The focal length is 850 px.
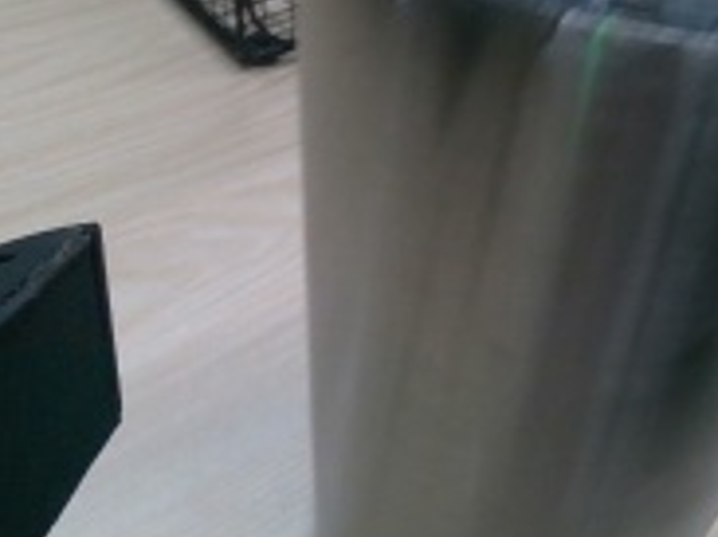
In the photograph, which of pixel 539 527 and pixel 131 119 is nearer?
pixel 539 527

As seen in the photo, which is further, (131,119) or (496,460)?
(131,119)

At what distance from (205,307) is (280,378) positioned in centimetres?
3.5

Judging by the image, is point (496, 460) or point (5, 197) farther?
point (5, 197)

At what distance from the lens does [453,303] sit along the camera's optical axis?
11.3cm

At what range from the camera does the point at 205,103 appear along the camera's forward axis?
333mm

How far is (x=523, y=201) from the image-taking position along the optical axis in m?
0.098

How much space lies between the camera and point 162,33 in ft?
1.212

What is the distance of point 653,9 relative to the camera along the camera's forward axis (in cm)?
7.9

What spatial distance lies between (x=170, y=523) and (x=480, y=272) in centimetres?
13.4

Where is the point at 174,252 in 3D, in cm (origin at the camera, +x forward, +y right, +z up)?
(27.6, -5.7, 0.5)

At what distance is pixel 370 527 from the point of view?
0.161 metres

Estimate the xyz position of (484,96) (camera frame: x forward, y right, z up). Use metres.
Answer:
(0.091, 0.014, 0.019)

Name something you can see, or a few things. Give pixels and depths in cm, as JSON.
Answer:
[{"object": "tumbler", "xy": [606, 252], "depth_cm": 9.8}]

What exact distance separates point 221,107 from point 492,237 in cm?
24.6

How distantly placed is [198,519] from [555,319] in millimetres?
134

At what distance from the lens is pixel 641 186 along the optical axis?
90 mm

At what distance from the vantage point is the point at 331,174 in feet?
0.390
